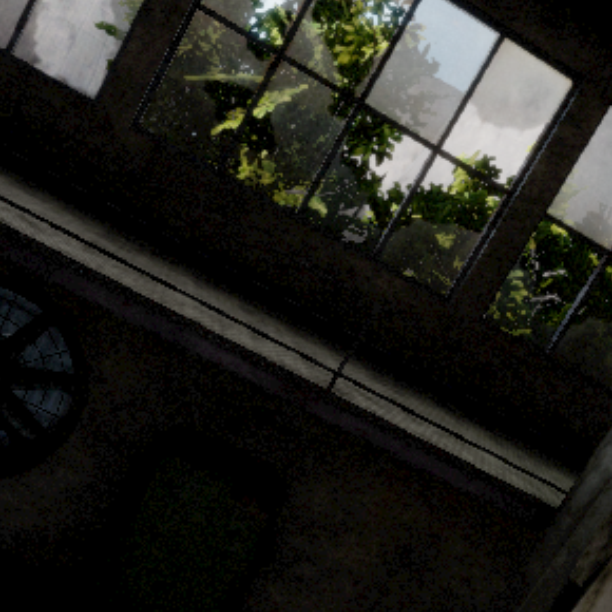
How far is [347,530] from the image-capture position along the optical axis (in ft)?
24.8

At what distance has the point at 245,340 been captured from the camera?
4.65 meters

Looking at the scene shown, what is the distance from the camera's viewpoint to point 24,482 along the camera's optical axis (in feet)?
22.6

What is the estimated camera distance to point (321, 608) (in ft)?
25.3

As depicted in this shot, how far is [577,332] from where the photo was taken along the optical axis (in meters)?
17.8

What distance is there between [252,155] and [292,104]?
1.71m

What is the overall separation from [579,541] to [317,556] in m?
3.60

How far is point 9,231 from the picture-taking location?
4044 millimetres

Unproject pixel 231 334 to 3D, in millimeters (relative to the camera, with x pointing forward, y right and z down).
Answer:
(4578, -523, 195)

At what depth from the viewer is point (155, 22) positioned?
6.27 meters

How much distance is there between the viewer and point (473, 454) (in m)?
5.25

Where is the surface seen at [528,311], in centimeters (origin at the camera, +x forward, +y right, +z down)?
(1936, 613, 15)

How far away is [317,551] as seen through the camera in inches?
298

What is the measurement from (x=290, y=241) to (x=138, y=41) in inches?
94.3

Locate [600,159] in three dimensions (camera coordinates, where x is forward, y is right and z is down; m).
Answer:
(78.70, 32.72, -16.45)
